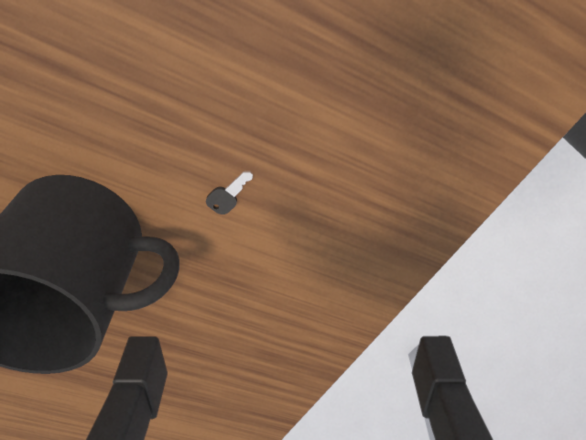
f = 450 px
Given the mug at (x=74, y=259) and the key at (x=227, y=194), the farther one from the lens is the key.
Given the spot at (x=339, y=329) and the spot at (x=6, y=353), the farther one from the lens is the spot at (x=339, y=329).
Given the spot at (x=185, y=396) and the spot at (x=145, y=126), the farther one from the lens is the spot at (x=185, y=396).
Given the spot at (x=390, y=423) and the spot at (x=75, y=236), the farther one from the lens is the spot at (x=390, y=423).
The distance of the spot at (x=145, y=126) from the key at (x=227, y=194) is about 7 centimeters.
